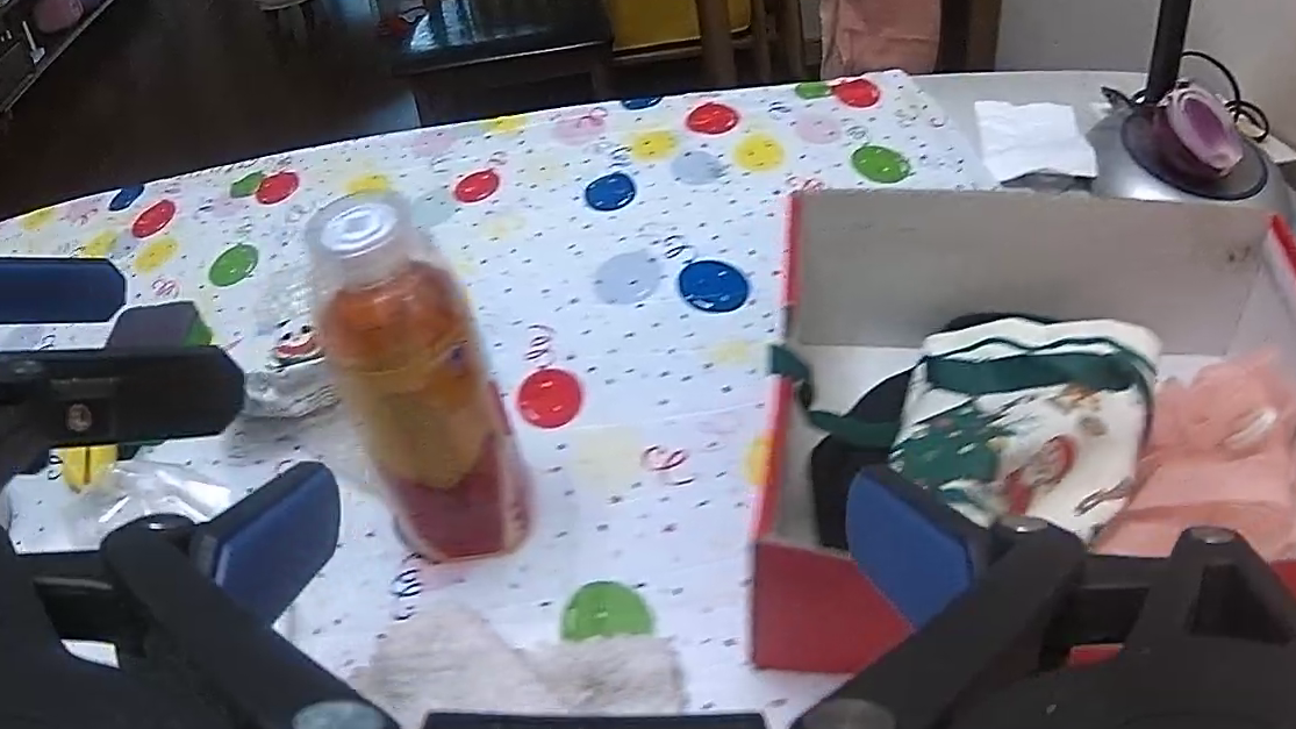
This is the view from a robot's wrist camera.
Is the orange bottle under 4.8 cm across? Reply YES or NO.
NO
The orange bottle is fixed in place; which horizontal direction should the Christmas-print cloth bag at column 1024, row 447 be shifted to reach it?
left
